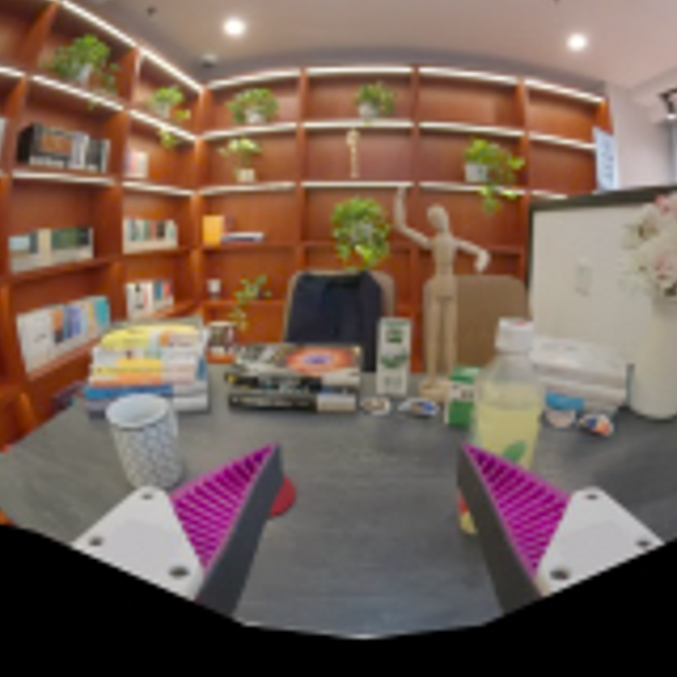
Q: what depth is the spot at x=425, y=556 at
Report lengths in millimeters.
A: 299 mm
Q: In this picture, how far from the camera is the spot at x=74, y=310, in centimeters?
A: 149.2 cm
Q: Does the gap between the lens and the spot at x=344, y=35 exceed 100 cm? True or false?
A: True
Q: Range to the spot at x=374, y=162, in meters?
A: 2.408 m
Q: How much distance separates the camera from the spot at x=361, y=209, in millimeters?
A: 2256 mm
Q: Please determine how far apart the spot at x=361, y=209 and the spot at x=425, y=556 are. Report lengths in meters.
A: 2.212 m
